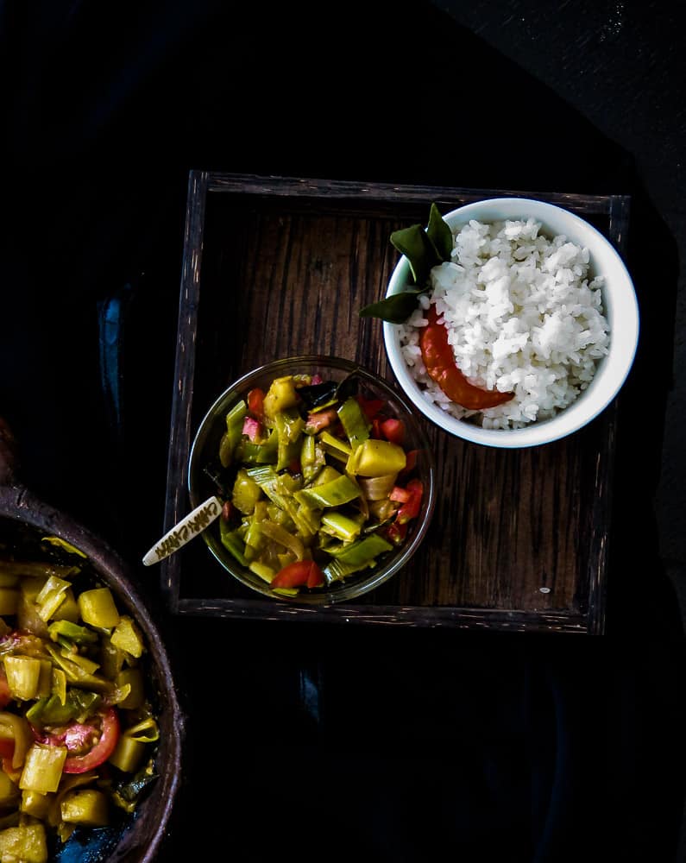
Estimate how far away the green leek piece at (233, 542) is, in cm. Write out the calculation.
Edges: (223, 518), (241, 565)
Actual size ≈ 2.8 cm
Apparent size = √((241 − 223)² + (565 − 518)²) = 50 px
Focal length ≈ 1400 px
Depth = focal length × actual size / apparent size = 1400 × 2.8 / 50 = 78.4 cm
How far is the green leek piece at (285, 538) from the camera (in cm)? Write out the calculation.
Edges: (261, 522), (305, 556)
Actual size ≈ 3.0 cm
Apparent size = √((305 − 261)² + (556 − 522)²) = 56 px
Depth = focal length × actual size / apparent size = 1400 × 3.0 / 56 = 75.0 cm
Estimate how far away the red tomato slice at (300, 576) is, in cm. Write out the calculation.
Edges: (271, 581), (324, 580)
Actual size ≈ 2.8 cm
Apparent size = √((324 − 271)² + (581 − 580)²) = 53 px
Depth = focal length × actual size / apparent size = 1400 × 2.8 / 53 = 74.0 cm
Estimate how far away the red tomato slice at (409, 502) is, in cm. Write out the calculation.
Edges: (416, 479), (405, 524)
Actual size ≈ 2.5 cm
Apparent size = √((416 − 405)² + (524 − 479)²) = 46 px
Depth = focal length × actual size / apparent size = 1400 × 2.5 / 46 = 76.1 cm
